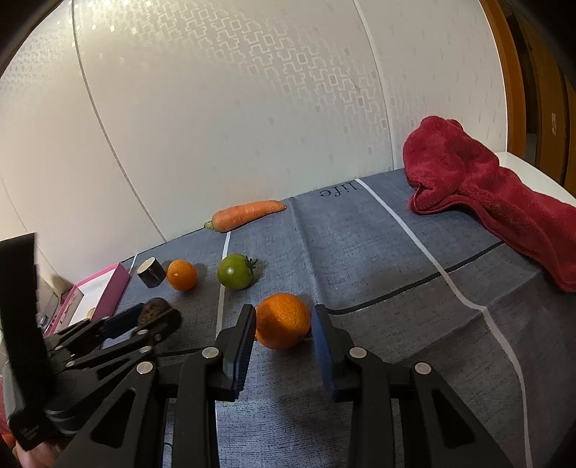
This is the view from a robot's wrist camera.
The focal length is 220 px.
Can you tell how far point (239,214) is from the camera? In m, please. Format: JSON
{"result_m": 0.283}
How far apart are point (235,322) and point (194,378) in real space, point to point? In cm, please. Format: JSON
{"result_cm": 11.7}
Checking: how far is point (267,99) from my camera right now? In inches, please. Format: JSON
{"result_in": 9.0}
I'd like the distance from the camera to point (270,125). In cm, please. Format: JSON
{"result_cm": 25.0}
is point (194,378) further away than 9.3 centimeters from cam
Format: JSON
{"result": false}
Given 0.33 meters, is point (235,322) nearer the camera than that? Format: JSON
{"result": true}
